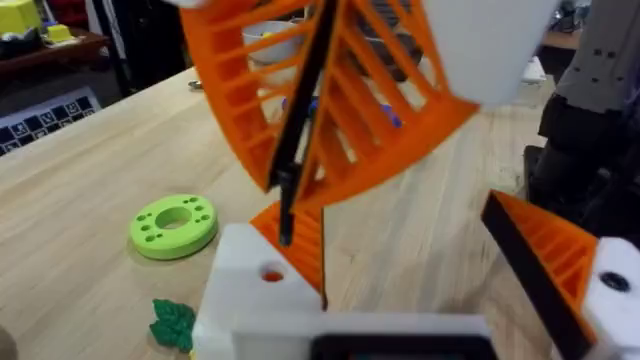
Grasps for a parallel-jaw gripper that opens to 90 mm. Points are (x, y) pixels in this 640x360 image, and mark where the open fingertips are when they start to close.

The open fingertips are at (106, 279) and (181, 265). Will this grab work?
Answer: No

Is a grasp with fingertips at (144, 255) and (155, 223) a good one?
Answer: No

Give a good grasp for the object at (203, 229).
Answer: [[169, 276], [175, 224]]

